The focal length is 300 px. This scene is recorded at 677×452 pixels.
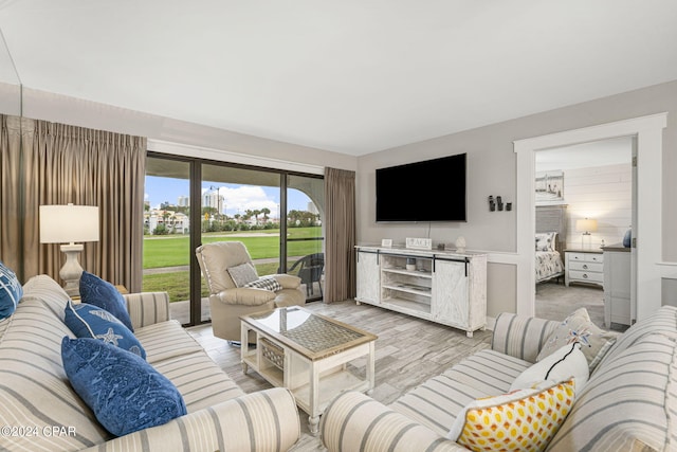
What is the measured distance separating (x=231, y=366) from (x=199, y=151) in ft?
8.10

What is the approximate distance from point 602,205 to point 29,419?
25.8 ft

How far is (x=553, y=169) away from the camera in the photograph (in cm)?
632

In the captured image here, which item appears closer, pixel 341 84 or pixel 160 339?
pixel 160 339

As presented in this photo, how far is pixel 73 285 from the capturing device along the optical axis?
2533mm

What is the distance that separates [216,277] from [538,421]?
2823mm

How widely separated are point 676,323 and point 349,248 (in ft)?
13.3

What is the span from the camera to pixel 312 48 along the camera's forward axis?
6.67ft

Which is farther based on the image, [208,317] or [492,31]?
[208,317]

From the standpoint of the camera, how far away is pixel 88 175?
9.53ft

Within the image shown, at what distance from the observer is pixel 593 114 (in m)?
2.87

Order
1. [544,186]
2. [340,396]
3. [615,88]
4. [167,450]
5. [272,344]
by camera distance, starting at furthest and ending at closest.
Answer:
[544,186] > [615,88] > [272,344] > [340,396] > [167,450]

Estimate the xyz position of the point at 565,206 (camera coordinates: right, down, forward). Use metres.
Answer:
(4.78, -0.40, 6.28)

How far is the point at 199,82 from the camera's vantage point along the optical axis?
2506 mm

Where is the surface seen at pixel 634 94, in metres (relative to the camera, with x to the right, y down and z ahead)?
(2.64, -1.17, 2.66)

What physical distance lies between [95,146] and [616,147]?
22.6ft

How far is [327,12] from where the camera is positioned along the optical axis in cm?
169

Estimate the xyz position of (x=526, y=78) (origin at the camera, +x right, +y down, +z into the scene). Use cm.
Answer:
(154, -121, 246)

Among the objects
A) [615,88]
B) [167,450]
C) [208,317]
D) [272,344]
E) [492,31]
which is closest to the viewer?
[167,450]

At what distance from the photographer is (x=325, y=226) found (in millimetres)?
4820

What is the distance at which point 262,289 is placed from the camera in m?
2.93

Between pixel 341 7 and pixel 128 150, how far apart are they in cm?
268

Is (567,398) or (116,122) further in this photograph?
(116,122)
